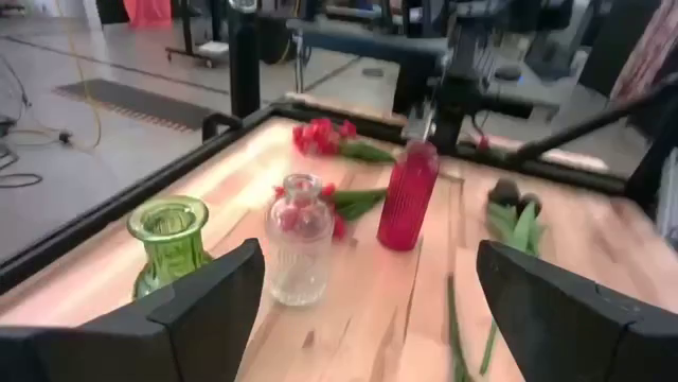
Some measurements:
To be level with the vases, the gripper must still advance 274 mm.
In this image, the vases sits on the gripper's right.
